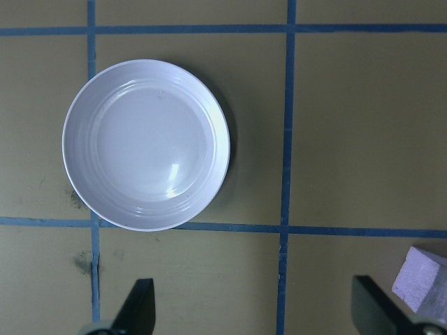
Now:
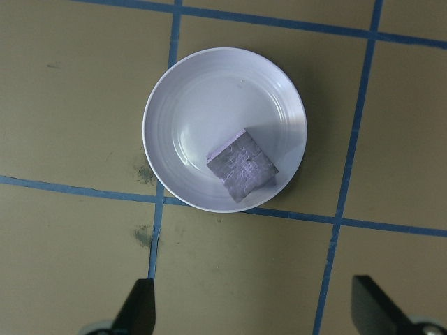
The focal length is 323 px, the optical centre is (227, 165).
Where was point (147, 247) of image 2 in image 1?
[88, 274]
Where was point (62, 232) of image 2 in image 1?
[4, 265]
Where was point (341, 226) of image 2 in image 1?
[289, 235]
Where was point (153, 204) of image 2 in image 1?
[89, 229]
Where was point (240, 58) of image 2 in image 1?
[154, 69]
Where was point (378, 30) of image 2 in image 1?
[296, 22]
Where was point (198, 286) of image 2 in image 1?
hidden
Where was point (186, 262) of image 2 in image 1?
[129, 288]
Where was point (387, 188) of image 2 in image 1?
[333, 188]
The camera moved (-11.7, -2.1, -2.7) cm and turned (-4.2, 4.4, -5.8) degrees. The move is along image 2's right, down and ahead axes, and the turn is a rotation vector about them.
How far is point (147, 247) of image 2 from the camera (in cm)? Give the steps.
Same point in image 1: (88, 274)
Lens distortion: small
With the camera's turn undone = (88, 274) rotated by (4.2, -4.4, 5.8) degrees = (51, 236)
Disparity in x = 51 - 147 = -96 px
Pixels from centre = 51 - 227 = -176 px
Depth = (focal length · move right - pixels from centre · move ahead) / disparity = (323 · (-11.7) - (-176) · (-2.7)) / (-96) = (-3779.1 - 475.2) / (-96) = -4254.3 / (-96) = 44.3 cm
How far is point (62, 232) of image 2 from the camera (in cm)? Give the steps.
Same point in image 1: (4, 265)
Lens distortion: small
With the camera's turn undone = (4, 265) rotated by (4.2, -4.4, 5.8) degrees = (-39, 220)
Disparity in x = -39 - 62 = -101 px
Pixels from centre = -39 - 227 = -266 px
Depth = (focal length · move right - pixels from centre · move ahead) / disparity = (323 · (-11.7) - (-266) · (-2.7)) / (-101) = (-3779.1 - 718.2) / (-101) = -4497.3 / (-101) = 44.5 cm
